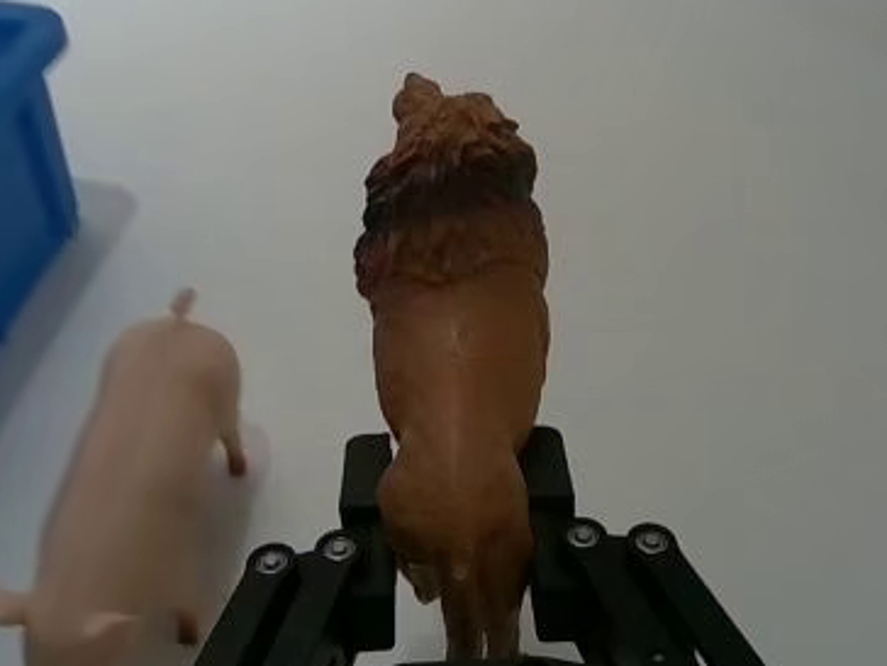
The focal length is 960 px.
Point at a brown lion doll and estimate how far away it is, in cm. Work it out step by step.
Pixel: (449, 252)
Edge pixels: (376, 368), (544, 363)
Size in the image = √((544 − 376)² + (368 − 363)²) = 168 px
Real size ≈ 2.7 cm
Depth = focal length × real size / size in the image = 960 × 2.7 / 168 = 15.4 cm
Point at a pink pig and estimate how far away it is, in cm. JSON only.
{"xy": [120, 537], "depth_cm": 18.1}
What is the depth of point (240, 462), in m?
0.243
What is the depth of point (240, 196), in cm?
33.2
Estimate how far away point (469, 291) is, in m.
0.152
